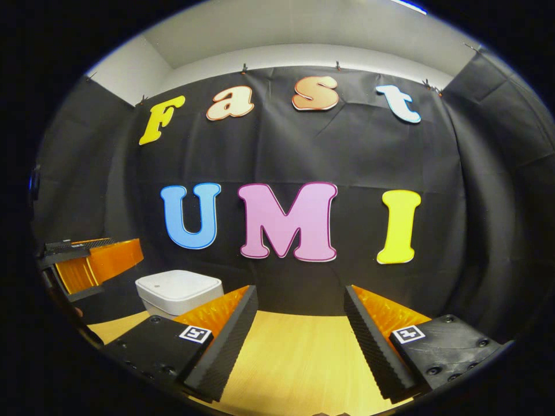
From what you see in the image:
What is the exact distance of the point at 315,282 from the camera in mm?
615

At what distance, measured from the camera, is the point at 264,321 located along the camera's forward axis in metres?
0.618

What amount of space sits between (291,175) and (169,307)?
578 mm

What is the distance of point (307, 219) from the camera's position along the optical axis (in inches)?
23.72

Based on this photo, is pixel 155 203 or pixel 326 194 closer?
pixel 326 194

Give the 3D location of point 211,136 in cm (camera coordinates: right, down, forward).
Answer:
(-29.8, -35.9, 72.1)

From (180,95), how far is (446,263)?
1.651m

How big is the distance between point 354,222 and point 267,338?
562mm

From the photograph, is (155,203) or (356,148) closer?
(356,148)

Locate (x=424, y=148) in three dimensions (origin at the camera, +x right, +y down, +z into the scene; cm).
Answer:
(58.7, -28.7, 53.6)

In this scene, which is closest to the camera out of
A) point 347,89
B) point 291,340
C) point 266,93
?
point 291,340

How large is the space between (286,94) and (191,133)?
477 millimetres

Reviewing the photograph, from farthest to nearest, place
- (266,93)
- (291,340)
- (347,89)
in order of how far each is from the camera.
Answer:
(266,93) → (347,89) → (291,340)

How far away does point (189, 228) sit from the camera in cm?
70.6

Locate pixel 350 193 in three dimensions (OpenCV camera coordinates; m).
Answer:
(0.240, -0.055, 0.578)

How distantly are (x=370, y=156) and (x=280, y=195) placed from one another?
0.363m

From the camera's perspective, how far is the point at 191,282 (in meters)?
0.436

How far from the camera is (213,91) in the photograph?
74.1cm

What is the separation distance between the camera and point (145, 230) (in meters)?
0.698

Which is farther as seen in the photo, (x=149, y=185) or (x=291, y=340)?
(x=149, y=185)

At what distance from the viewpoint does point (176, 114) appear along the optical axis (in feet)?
2.432

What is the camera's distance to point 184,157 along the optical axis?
72.2 cm

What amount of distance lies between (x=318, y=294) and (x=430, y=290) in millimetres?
503
